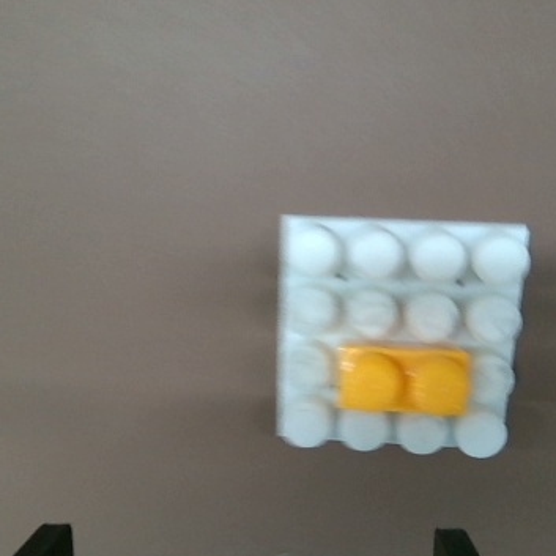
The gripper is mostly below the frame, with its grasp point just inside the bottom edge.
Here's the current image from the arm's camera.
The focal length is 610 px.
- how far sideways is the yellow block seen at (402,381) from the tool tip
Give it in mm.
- From here, 63 mm to the right.
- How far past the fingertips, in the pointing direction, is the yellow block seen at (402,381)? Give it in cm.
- Around 13.6 cm forward.
